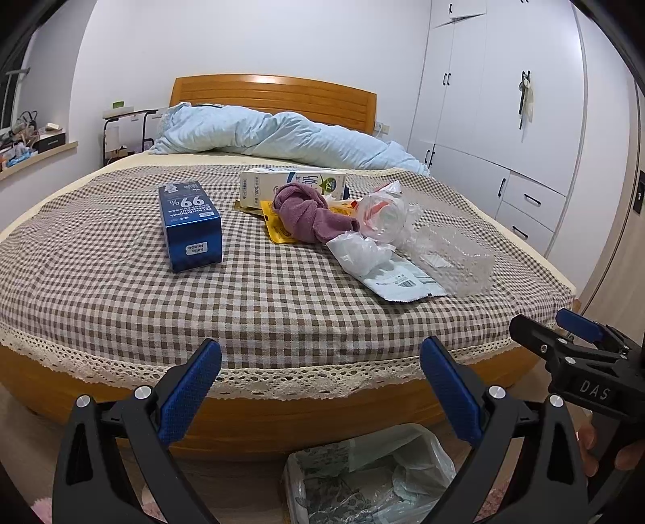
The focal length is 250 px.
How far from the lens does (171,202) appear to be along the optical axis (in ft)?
0.73

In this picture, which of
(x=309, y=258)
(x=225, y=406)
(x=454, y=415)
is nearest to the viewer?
(x=454, y=415)

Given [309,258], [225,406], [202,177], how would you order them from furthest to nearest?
[202,177] > [309,258] > [225,406]

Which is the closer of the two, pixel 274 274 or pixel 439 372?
pixel 439 372

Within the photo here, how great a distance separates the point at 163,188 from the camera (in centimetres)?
24.8

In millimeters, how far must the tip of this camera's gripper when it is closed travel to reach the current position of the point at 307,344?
72

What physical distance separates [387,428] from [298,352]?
268mm

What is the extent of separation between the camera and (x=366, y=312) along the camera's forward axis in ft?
0.72

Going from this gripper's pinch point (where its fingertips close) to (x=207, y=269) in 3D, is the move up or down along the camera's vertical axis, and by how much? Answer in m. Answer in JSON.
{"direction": "up", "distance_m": 0.037}

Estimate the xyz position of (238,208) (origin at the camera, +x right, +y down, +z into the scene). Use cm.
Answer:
(-14.6, -11.5, 42.7)

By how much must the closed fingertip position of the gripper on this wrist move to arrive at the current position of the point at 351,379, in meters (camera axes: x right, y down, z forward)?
(0.030, 0.064, 0.081)

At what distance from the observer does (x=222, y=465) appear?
0.41 metres

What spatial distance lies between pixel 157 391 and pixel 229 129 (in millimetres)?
1257

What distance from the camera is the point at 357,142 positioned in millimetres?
1001

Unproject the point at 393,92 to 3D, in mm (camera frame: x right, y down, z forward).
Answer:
(709, -1697, 1841)

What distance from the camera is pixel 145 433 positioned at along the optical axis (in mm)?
45

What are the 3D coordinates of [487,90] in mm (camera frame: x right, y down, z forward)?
(1163, -1247, 1057)

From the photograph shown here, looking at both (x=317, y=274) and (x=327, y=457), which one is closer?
(x=317, y=274)

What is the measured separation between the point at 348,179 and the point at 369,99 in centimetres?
160.3

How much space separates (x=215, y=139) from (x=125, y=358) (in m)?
1.19

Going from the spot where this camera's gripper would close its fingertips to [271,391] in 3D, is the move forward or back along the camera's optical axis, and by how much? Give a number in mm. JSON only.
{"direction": "forward", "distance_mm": 67}

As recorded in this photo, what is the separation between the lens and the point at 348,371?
8.25 inches

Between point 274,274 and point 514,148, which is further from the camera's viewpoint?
point 514,148

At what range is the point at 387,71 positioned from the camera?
5.605 ft

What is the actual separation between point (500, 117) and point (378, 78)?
1228 mm

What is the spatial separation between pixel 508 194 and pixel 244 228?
1.52 m

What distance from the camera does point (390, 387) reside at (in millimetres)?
260
